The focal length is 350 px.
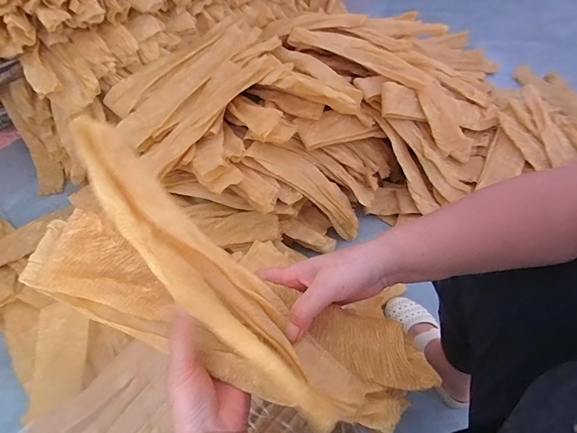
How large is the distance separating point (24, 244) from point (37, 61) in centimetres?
46.4

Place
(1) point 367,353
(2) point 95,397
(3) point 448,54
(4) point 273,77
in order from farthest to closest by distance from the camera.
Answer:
(3) point 448,54
(4) point 273,77
(2) point 95,397
(1) point 367,353

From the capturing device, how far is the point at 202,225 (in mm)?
789

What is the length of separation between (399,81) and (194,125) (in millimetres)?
500

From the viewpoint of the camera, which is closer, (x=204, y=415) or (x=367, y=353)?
(x=204, y=415)

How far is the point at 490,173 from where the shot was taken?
35.47 inches

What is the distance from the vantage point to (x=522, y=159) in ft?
2.908

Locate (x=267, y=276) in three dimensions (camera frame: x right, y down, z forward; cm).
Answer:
(-2.1, 6.1, 34.8)

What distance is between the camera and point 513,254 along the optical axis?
1.047ft

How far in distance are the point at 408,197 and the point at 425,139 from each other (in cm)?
15.5

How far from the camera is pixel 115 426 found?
1.332 feet

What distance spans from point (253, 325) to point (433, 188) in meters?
0.754

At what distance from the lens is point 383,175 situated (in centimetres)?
94.3

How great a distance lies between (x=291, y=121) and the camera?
0.832 meters

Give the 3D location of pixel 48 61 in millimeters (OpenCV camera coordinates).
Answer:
(-574, -369, 836)

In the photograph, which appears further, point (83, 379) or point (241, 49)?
point (241, 49)

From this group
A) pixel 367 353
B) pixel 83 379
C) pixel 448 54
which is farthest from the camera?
pixel 448 54

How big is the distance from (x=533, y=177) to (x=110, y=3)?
95.1 cm

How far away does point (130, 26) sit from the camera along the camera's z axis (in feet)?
2.890

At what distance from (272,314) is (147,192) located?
17.4 cm

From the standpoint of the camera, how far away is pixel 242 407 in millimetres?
292

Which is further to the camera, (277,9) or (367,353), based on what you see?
(277,9)

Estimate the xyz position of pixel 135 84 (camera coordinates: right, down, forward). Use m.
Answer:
(-0.372, -0.319, 0.850)
